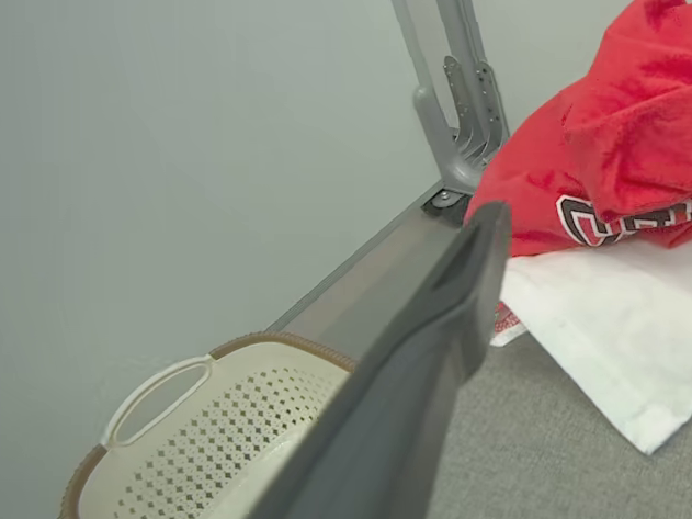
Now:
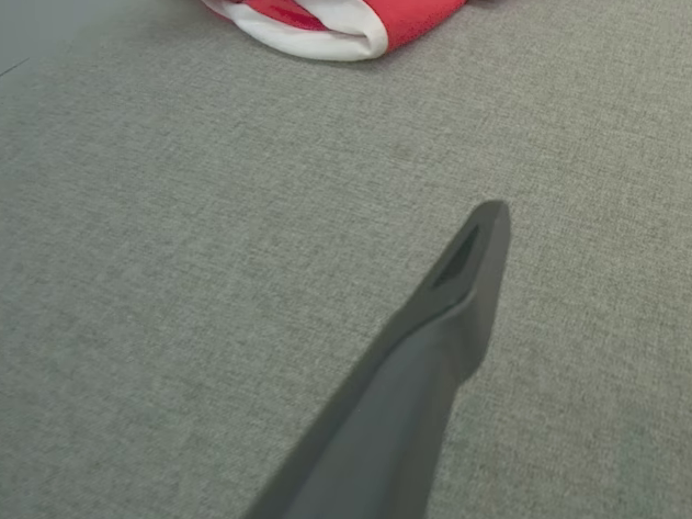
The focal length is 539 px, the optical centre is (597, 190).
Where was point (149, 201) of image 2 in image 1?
out of view
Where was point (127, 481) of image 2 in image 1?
out of view
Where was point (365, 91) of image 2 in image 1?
out of view
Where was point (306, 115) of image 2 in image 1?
out of view
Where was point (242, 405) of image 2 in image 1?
out of view
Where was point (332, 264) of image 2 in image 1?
out of view
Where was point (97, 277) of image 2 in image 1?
out of view
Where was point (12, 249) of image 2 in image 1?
out of view
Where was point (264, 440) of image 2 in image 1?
out of view
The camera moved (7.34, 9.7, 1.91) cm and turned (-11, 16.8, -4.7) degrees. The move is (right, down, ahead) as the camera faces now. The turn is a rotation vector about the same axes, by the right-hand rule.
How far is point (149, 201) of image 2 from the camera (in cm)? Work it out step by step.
Same point in image 1: out of view, so can't triangulate
Estimated depth ~ 16.8 cm
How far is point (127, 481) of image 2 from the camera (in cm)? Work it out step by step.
Same point in image 1: out of view, so can't triangulate
Estimated depth ~ 12.2 cm
